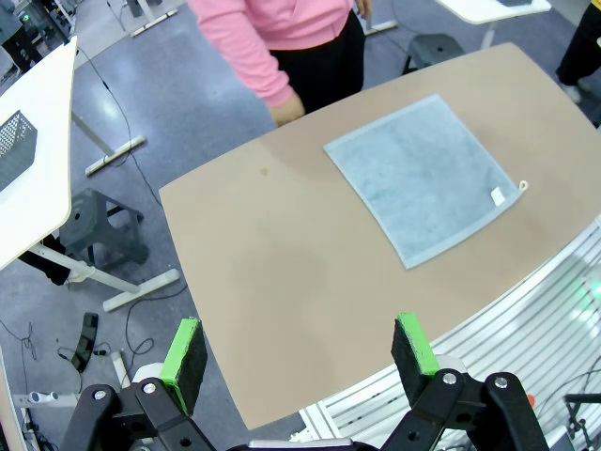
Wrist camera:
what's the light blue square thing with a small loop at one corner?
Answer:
a towel
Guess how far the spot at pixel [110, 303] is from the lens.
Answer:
167 centimeters
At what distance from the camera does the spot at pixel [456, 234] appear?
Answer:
67 centimeters
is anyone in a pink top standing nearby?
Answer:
yes, across the table
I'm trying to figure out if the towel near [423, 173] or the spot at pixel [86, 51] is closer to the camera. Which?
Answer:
The towel near [423, 173]
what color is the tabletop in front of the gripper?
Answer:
tan / light brown
